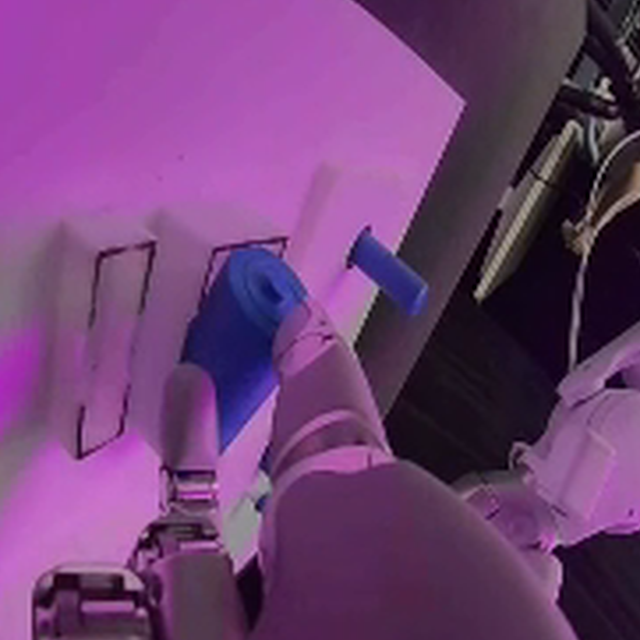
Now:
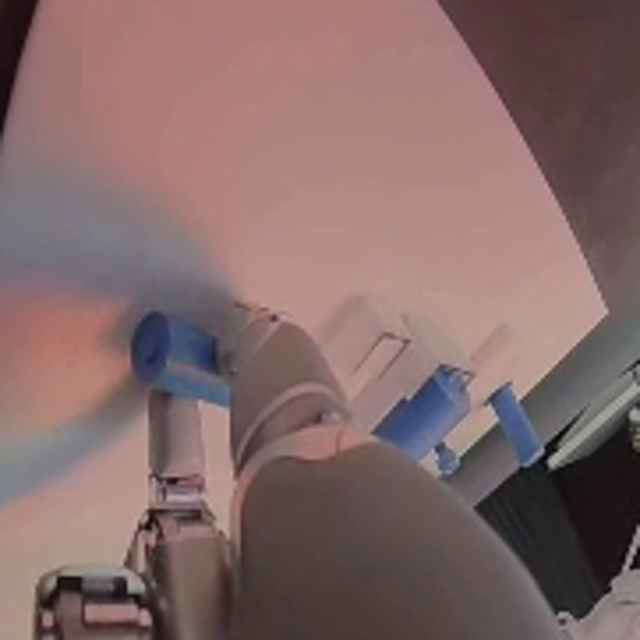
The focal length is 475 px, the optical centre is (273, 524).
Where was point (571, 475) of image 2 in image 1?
[502, 298]
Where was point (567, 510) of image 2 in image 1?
[507, 333]
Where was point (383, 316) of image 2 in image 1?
[102, 238]
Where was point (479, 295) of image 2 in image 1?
[260, 144]
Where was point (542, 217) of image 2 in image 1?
[304, 8]
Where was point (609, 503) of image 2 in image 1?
[546, 308]
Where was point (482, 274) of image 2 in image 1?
[248, 115]
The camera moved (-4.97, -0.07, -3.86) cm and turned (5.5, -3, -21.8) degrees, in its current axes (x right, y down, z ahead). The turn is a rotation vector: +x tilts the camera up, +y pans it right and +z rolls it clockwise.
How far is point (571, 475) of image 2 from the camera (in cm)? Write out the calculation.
Match in image 1: (502, 298)
Lens distortion: too large to triangulate
Depth by eye ≈ 212.0 cm
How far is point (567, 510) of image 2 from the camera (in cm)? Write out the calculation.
Match in image 1: (507, 333)
Lens distortion: too large to triangulate
Depth by eye ≈ 215.4 cm
